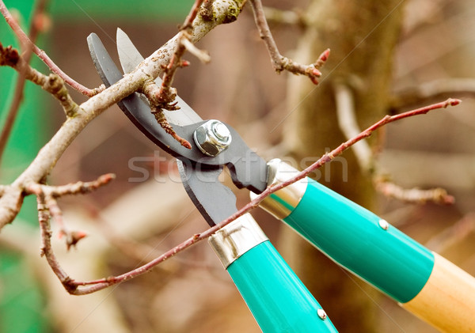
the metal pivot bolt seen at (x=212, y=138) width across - 2 cm
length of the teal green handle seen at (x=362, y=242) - 8 cm
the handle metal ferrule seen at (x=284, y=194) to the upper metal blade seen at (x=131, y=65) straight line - 11 cm
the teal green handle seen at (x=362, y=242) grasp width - 3 cm
